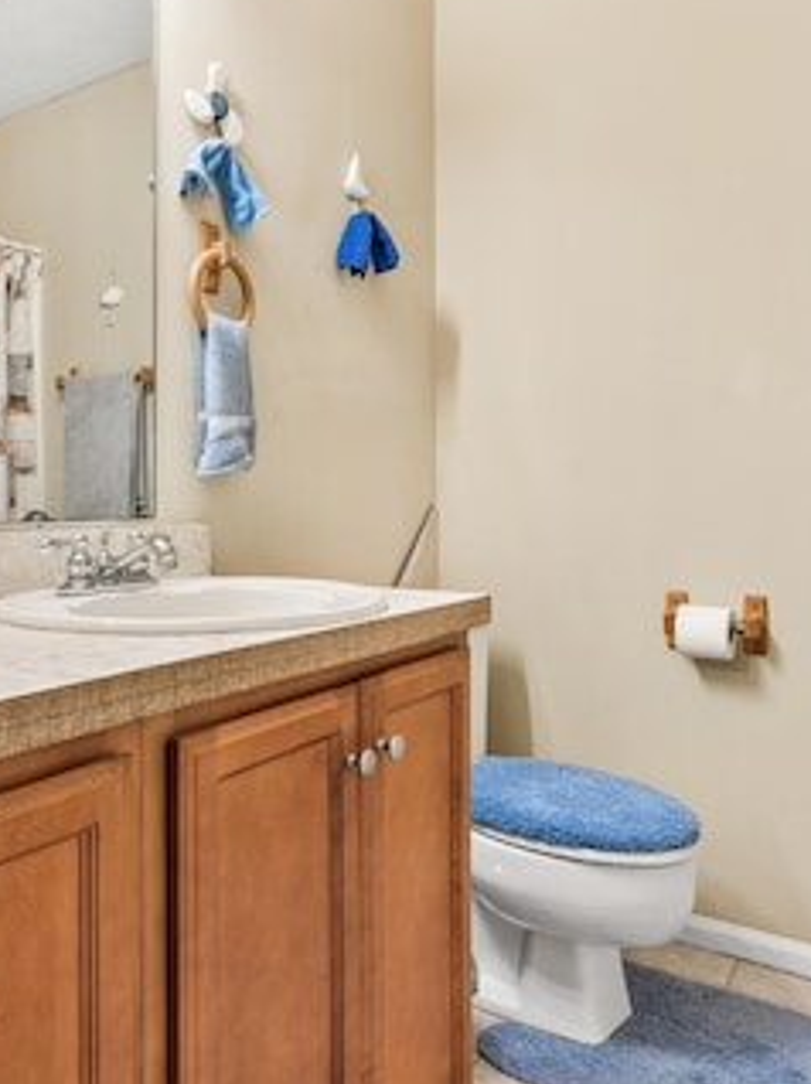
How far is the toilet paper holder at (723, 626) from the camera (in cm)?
191.7
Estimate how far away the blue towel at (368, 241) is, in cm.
201.0
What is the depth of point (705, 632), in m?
1.92
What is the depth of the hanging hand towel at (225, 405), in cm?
161.5
